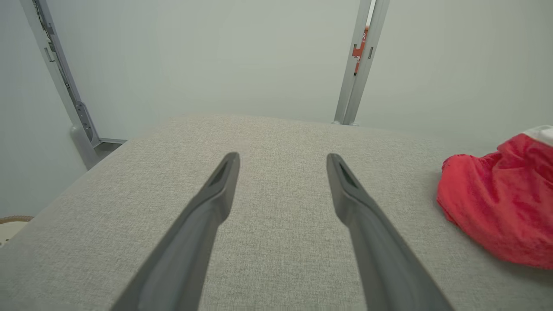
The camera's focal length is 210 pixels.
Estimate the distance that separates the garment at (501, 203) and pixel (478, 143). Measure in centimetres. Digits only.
32.1
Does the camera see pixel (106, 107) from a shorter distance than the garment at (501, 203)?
no
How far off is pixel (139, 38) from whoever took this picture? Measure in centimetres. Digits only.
65.9
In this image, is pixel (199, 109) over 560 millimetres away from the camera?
yes
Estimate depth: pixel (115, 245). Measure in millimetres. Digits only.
198
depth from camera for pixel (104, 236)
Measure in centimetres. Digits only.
20.5
